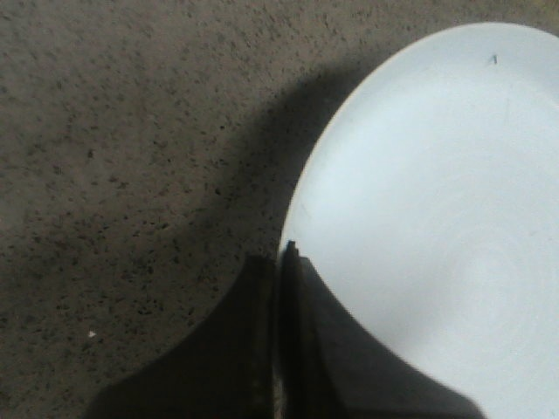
### Which one is deeper in the image, the point at (376, 29) or the point at (136, 178)?
the point at (376, 29)

### Length of the straight line joining the point at (75, 16) and the point at (136, 178)?
about 75 mm

### What's the distance from my viewpoint to the point at (80, 140)?
about 173 mm

### What depth does the camera see the point at (67, 151) at?
about 171 mm

### Distance of the point at (75, 16) from the lens?
about 183 mm

### How far into the scene is the point at (541, 343), counting from the camera?
about 184 mm

### How far back from the lens is the point at (30, 119)?
about 169 mm

